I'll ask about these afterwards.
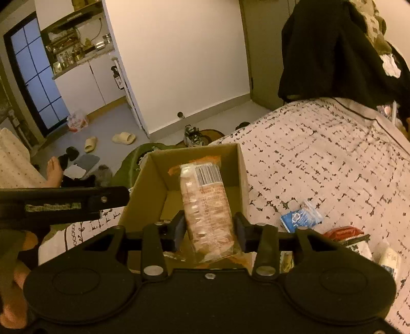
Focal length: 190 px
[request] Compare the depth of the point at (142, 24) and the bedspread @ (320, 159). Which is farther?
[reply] point at (142, 24)
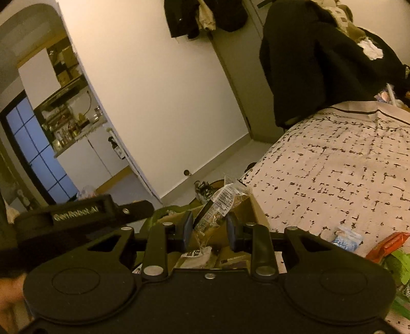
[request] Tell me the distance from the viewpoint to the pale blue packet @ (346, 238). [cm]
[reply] 18.6
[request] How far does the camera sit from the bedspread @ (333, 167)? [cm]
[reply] 30.7
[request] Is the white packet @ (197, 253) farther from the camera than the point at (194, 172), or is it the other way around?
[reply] point at (194, 172)
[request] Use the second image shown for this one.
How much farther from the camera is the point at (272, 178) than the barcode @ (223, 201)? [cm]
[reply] 24.4
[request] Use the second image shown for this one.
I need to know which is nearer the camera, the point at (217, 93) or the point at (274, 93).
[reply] point at (274, 93)
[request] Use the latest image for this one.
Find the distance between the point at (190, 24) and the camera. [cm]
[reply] 94.9
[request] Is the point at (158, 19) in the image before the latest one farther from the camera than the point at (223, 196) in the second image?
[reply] yes
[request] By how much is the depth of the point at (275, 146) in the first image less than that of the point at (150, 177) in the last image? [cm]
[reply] 85.4
